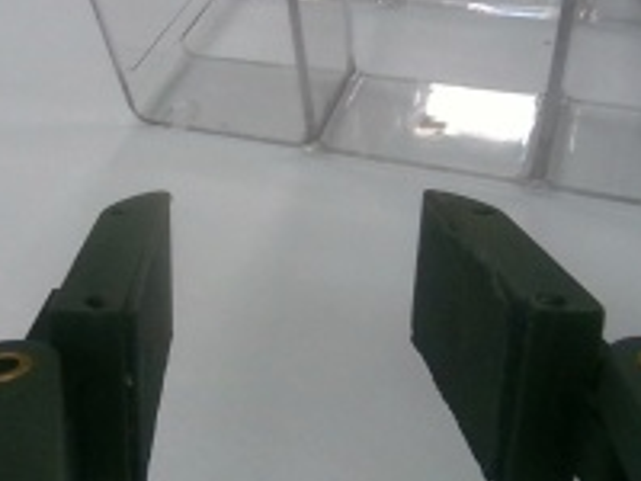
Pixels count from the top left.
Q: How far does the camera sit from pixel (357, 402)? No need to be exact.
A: 20 cm
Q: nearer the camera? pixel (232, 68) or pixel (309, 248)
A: pixel (309, 248)
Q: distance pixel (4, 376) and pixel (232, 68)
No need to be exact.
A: 25 cm
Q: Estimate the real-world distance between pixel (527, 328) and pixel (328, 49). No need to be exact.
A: 19 cm
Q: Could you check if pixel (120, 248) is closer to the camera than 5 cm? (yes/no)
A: no
